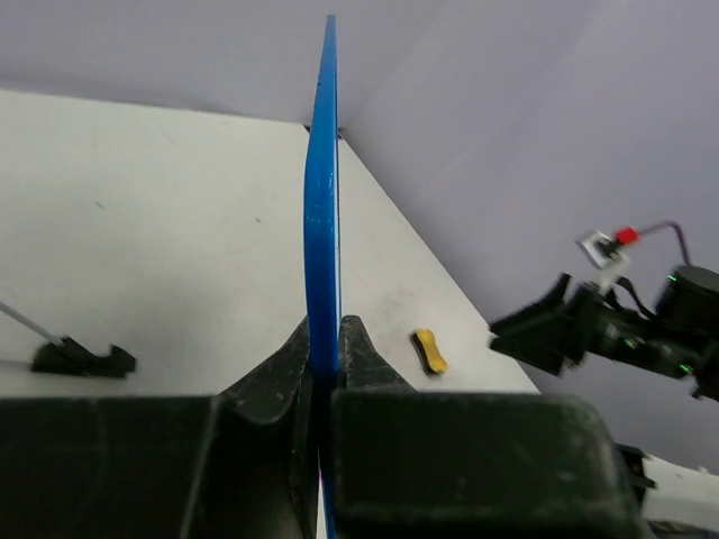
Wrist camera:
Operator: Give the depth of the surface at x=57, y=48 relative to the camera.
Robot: 0.491 metres
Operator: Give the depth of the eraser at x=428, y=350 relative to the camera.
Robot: 0.663 metres
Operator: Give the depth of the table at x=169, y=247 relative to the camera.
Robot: 0.497 metres
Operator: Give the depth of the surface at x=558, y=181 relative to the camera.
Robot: 0.802 metres
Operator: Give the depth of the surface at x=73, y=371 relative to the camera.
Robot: 0.357 metres
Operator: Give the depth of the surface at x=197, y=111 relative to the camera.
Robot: 0.686 metres
